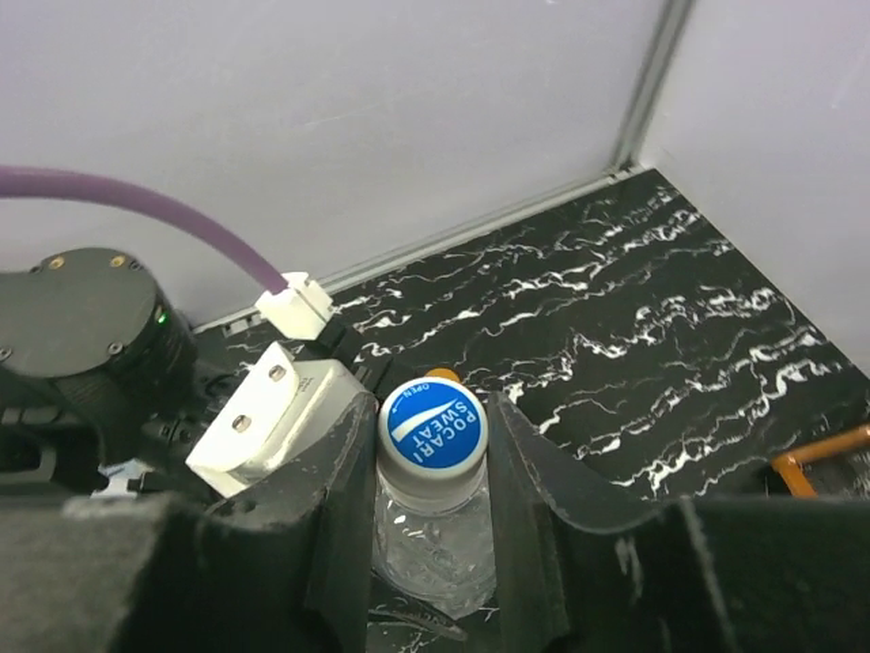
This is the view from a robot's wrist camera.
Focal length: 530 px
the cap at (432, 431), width About 0.8 in.
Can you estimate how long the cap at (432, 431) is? About 1.3 in.
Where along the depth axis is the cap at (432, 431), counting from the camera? About 4.9 in.
